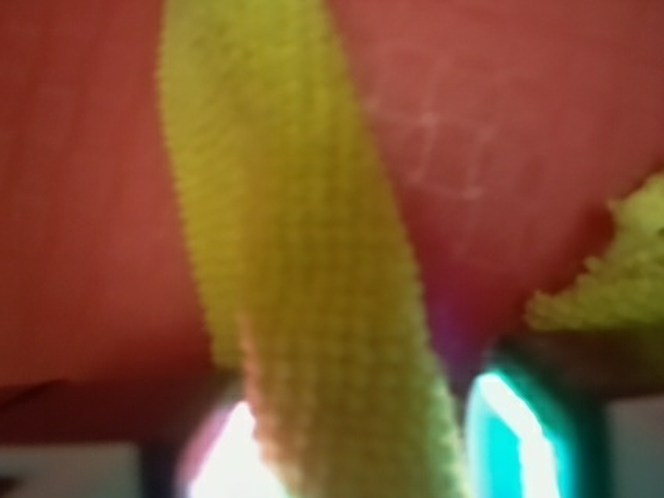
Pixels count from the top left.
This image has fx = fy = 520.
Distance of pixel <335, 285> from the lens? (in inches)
Approximately 2.5in.

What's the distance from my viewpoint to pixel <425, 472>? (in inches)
Around 2.4in.

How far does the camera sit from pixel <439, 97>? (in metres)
It's about 0.071m away.

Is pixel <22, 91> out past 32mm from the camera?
Yes.

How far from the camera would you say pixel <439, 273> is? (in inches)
Roughly 2.8in from the viewpoint.

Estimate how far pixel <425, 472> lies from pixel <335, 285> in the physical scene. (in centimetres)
About 2.4cm.

